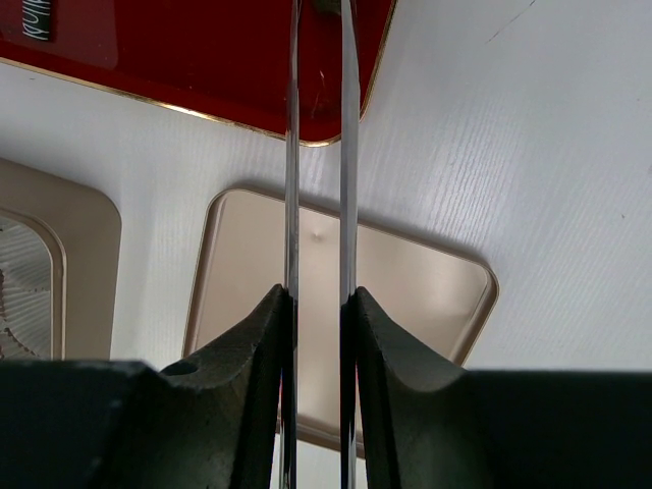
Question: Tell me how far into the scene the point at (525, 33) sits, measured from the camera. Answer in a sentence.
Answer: The point at (525, 33) sits about 0.195 meters away.

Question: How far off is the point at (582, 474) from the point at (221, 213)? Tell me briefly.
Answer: Looks like 0.242 meters.

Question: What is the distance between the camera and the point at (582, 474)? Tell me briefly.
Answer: 0.029 meters or so.

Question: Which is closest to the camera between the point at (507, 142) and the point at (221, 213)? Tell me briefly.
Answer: Should be the point at (507, 142).

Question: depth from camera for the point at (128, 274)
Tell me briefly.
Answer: Estimated at 0.281 meters.

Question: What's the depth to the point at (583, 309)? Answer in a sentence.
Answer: I'd estimate 0.251 meters.

